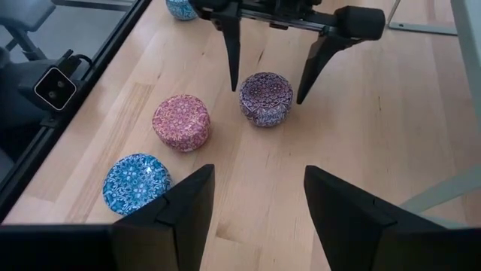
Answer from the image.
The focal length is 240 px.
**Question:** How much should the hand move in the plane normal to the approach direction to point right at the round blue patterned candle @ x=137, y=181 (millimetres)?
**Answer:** Needs 109 millimetres left and 71 millimetres down to point at the round blue patterned candle @ x=137, y=181.

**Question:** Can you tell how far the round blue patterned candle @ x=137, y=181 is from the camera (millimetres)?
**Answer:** It's roughly 236 millimetres from the lens.

